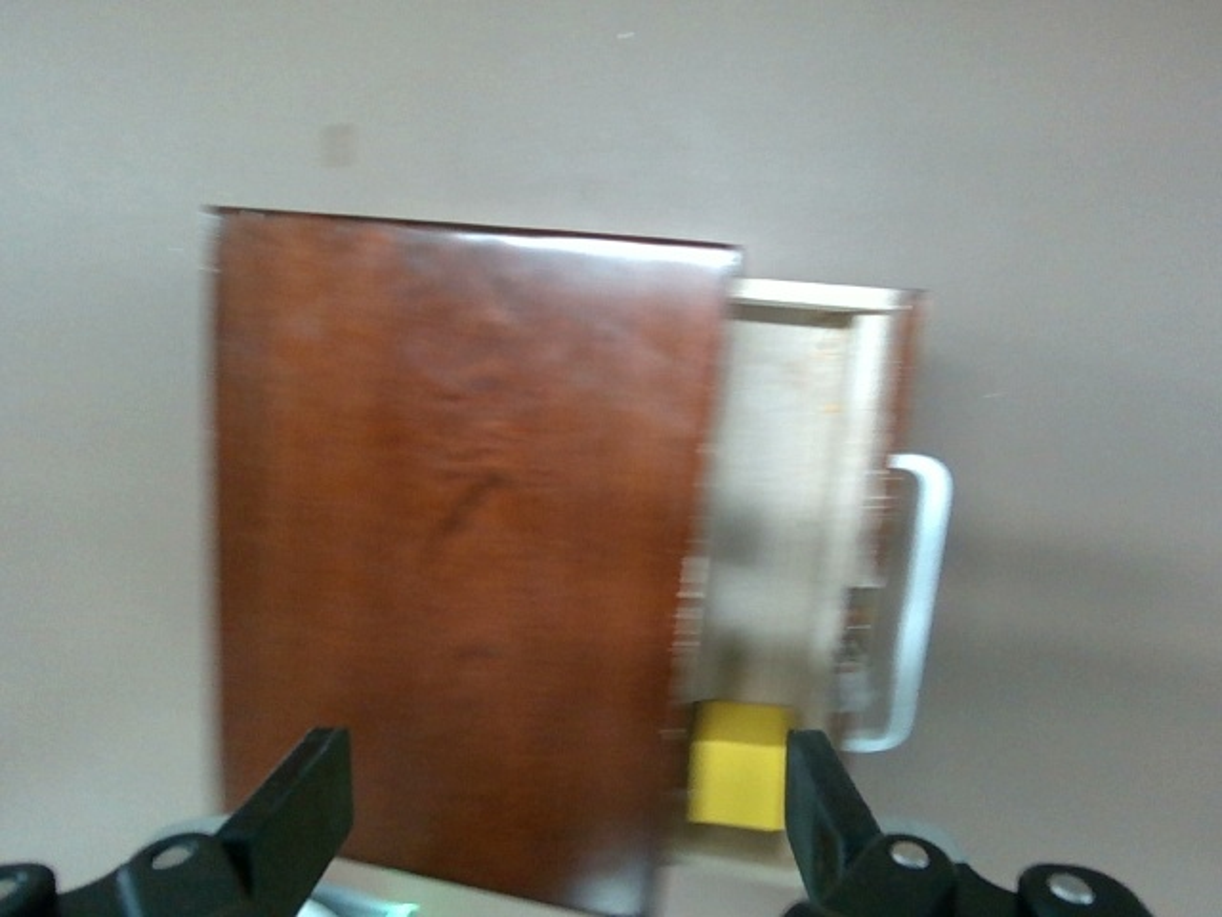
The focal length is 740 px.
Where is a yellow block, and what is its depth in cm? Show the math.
Position in the image: (739, 767)
Edges: (733, 826), (744, 704)
Apparent span = sqrt((744 - 733)**2 + (826 - 704)**2) = 122 px
Physical span ~ 6.4 cm
Depth = focal length * physical span / apparent span = 740 * 6.4 / 122 = 38.8 cm
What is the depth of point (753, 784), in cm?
39.4
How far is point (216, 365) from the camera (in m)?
0.375
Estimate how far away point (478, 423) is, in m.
0.353
